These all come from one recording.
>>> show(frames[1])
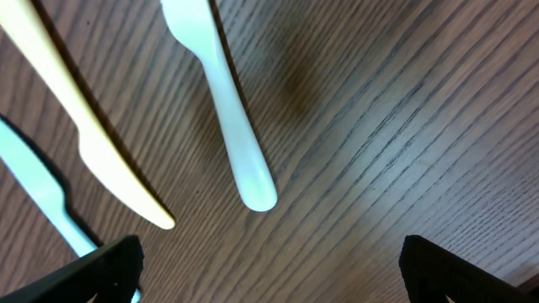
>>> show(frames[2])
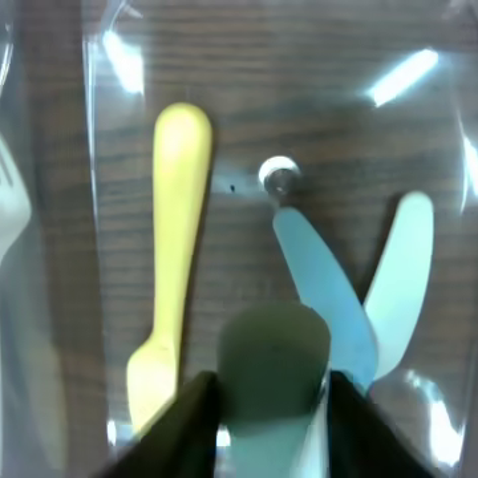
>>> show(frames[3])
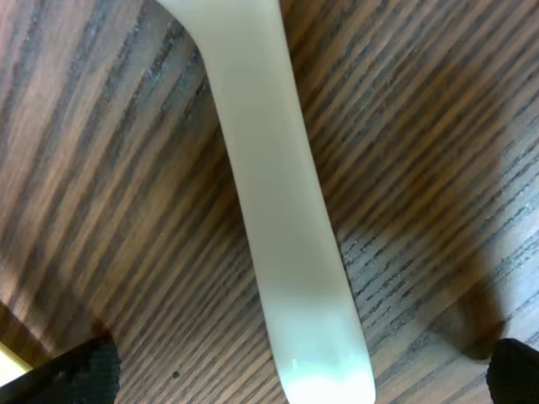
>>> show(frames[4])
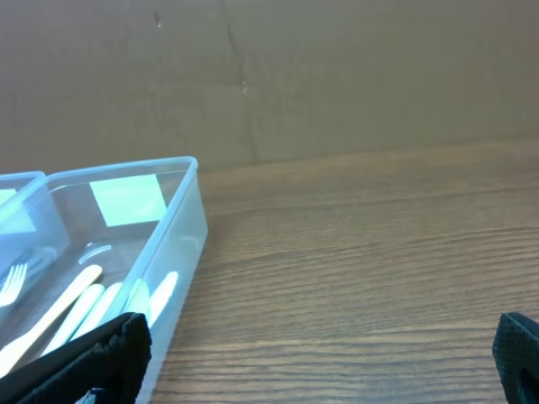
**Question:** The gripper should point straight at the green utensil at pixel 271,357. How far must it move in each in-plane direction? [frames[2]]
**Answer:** Go 2 mm to the right and 15 mm up.

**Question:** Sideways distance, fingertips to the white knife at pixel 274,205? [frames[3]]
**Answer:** Best guess: 4 mm to the left.

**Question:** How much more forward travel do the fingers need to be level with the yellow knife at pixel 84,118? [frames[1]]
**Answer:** Close to 67 mm.

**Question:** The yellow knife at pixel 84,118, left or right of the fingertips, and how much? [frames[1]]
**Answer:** Should be 98 mm to the left.

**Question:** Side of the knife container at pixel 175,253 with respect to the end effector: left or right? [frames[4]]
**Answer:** Left for the knife container at pixel 175,253.

